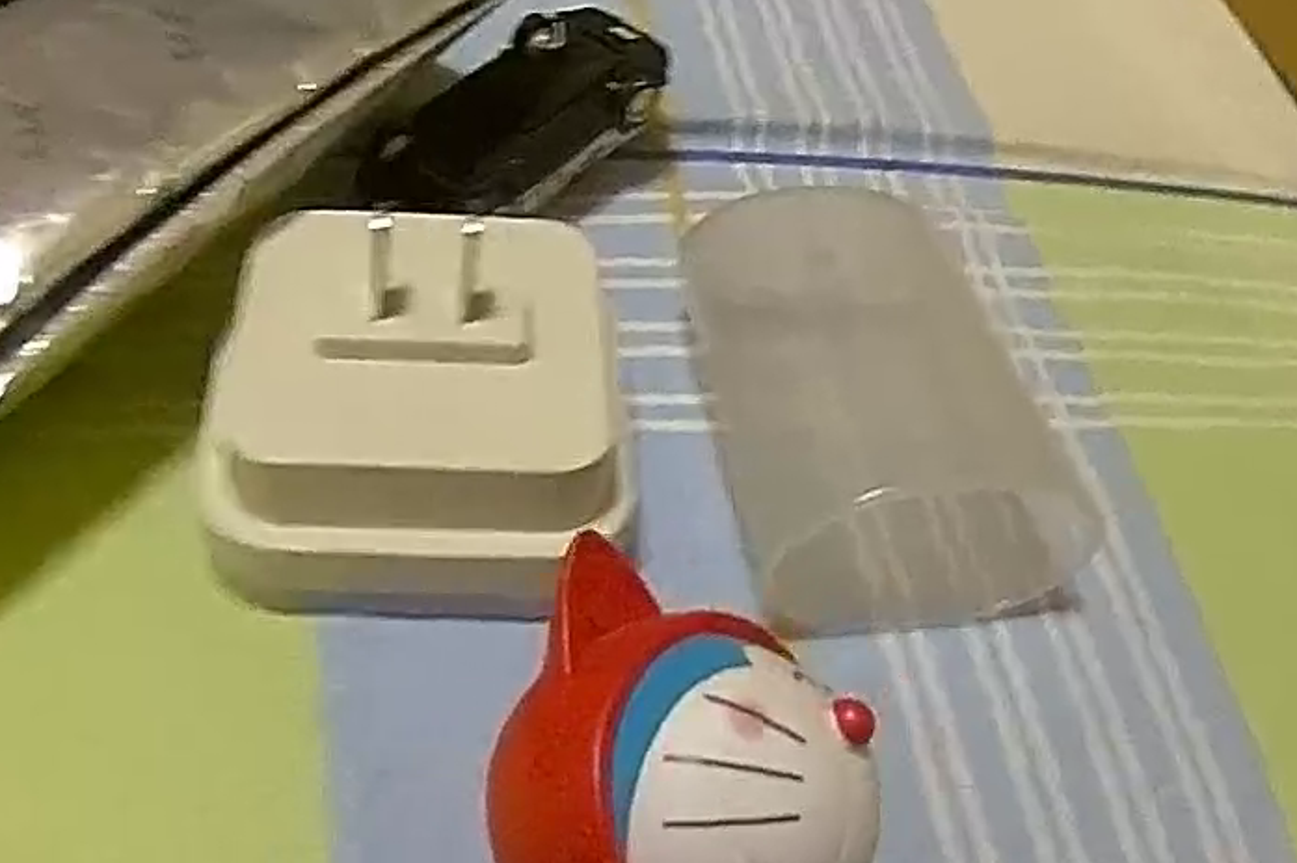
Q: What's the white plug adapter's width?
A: 6.0cm.
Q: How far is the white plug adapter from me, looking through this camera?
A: 19.0cm.
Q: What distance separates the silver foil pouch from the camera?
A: 17.8cm.
